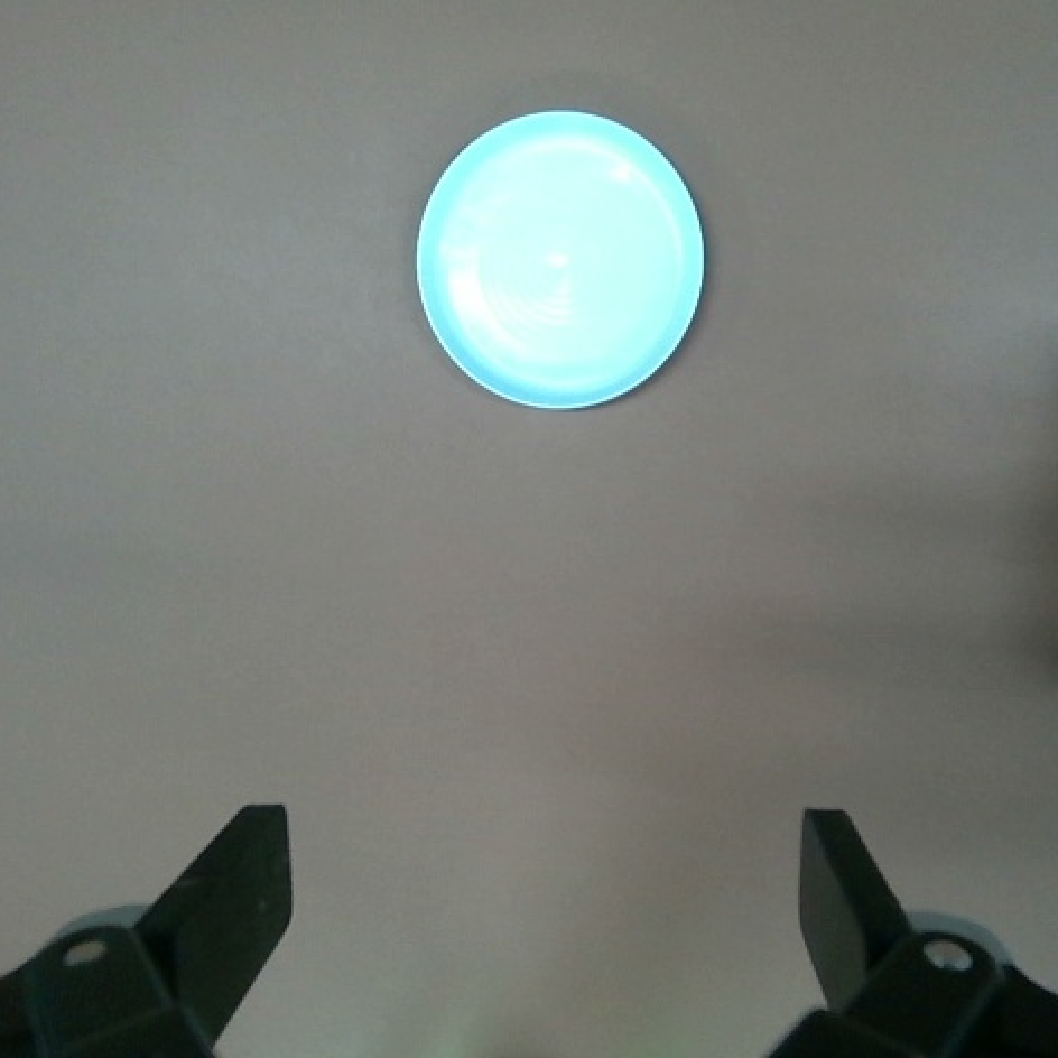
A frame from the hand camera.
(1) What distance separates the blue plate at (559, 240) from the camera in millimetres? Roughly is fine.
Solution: Around 563 mm
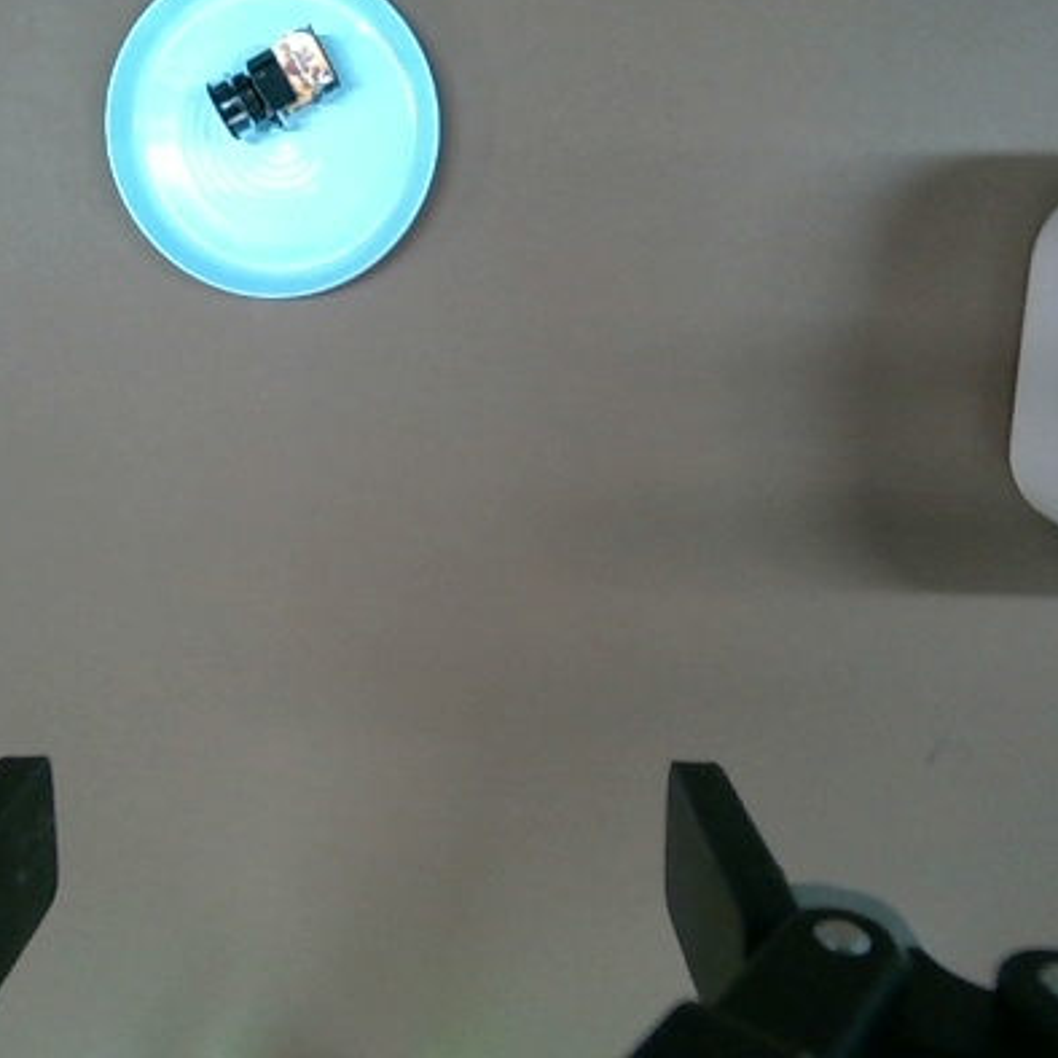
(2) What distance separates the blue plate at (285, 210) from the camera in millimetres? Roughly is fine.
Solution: Around 591 mm
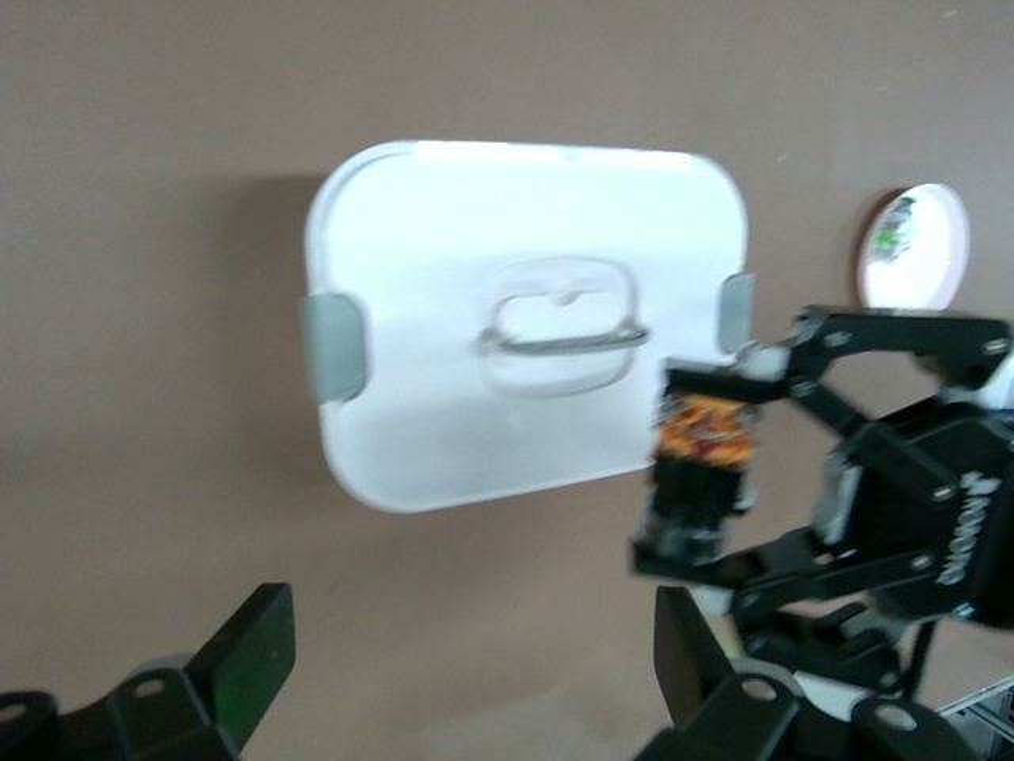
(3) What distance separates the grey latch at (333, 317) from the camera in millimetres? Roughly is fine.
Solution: Around 360 mm
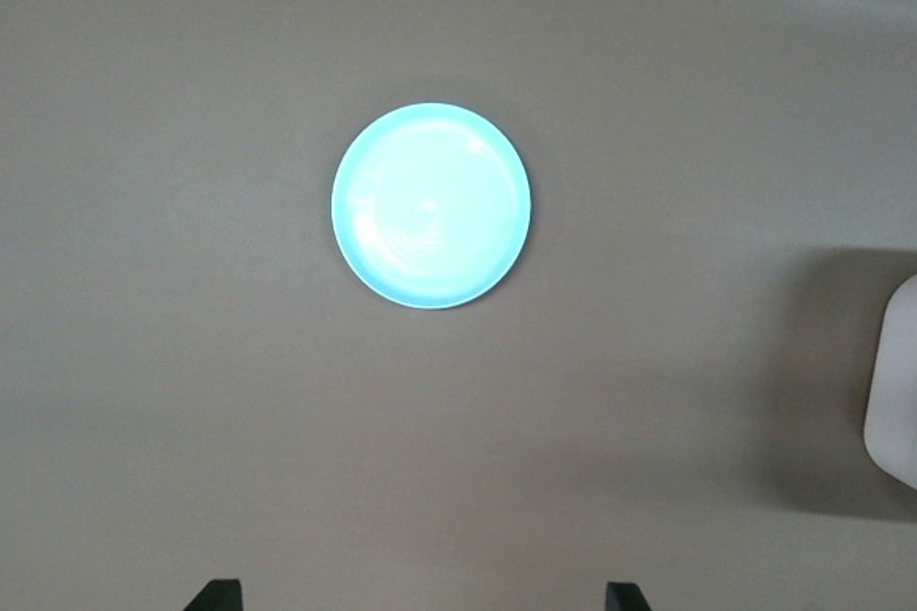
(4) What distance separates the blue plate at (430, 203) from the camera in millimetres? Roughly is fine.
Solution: Around 577 mm
